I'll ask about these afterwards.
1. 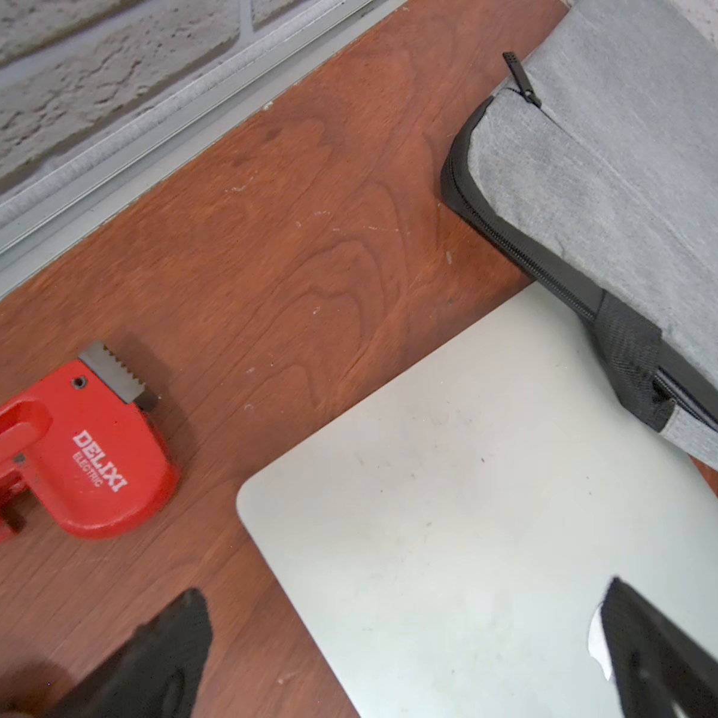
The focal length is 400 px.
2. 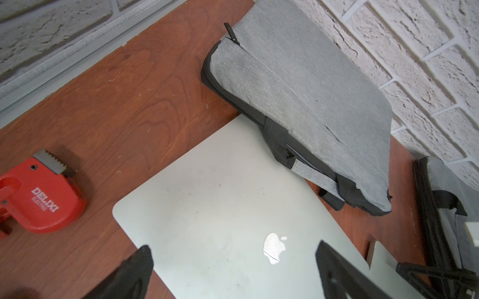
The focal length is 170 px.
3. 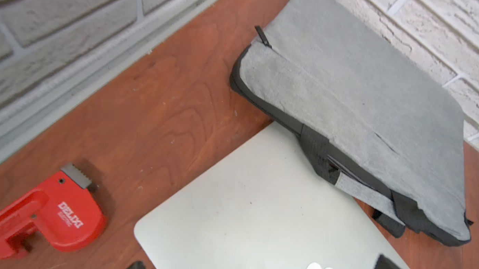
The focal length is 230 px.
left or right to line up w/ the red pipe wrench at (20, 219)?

left

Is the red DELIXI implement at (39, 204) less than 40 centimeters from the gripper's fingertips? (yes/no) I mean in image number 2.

Yes.

